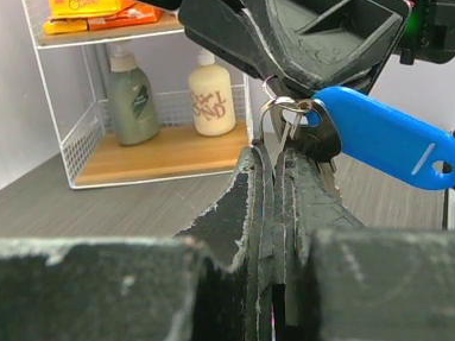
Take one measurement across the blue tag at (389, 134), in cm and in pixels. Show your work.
True span ≈ 1.9 cm
Endpoints: (375, 166), (400, 111)
Span in pixels = √((400 − 375)² + (166 − 111)²) = 60 px
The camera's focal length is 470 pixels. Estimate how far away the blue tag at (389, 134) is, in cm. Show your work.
Depth = focal length × true span ÷ span in pixels = 470 × 1.9 ÷ 60 = 14.9 cm
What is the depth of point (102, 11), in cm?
67.6
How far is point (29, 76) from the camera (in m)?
0.850
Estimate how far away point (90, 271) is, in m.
0.033
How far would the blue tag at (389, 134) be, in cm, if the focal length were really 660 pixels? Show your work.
Depth = focal length × true span ÷ span in pixels = 660 × 1.9 ÷ 60 = 20.9 cm
